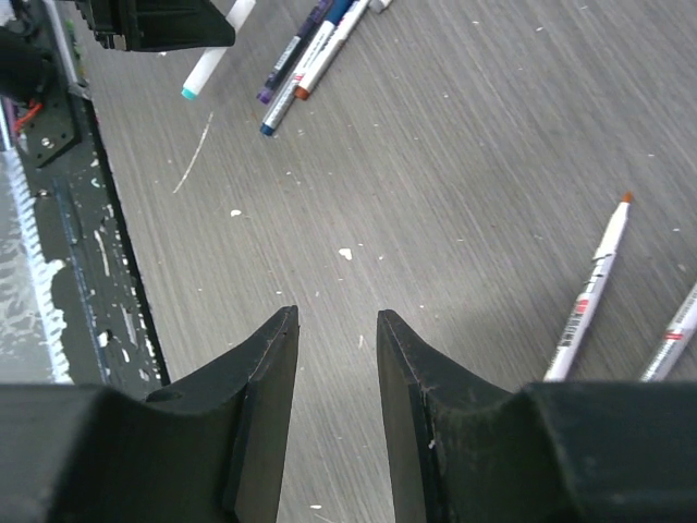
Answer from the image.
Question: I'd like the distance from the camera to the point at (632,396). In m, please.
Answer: about 0.034 m

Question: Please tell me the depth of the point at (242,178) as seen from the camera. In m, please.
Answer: about 0.358 m

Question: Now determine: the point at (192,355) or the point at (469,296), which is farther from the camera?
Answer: the point at (192,355)

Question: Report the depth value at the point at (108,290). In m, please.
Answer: about 0.406 m

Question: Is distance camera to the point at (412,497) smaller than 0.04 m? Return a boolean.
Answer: false

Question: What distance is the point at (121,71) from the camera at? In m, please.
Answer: about 0.428 m

